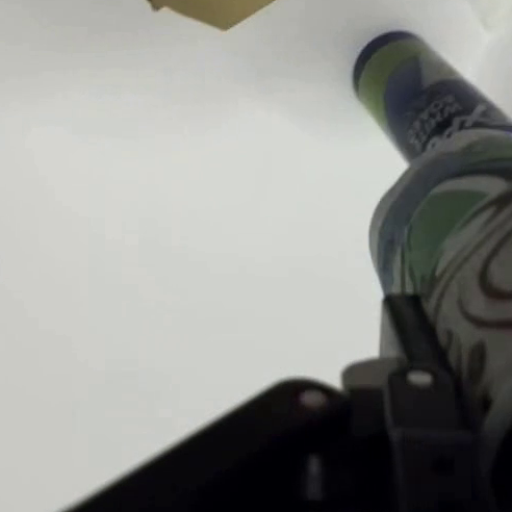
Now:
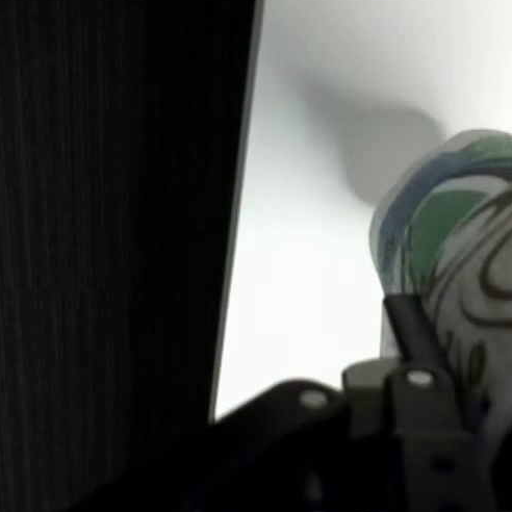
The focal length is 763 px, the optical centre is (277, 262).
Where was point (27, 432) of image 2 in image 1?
out of view
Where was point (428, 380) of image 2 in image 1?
on the gripper
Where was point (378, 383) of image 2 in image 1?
on the gripper
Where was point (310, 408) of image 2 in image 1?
on the gripper
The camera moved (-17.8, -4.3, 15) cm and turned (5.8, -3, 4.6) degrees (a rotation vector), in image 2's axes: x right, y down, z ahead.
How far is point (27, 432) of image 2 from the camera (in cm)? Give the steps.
Same point in image 1: out of view, so can't triangulate
Depth ≈ 118.5 cm
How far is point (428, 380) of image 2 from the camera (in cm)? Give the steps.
Same point in image 1: it moves with the camera, so can't triangulate
Depth ≈ 12.7 cm
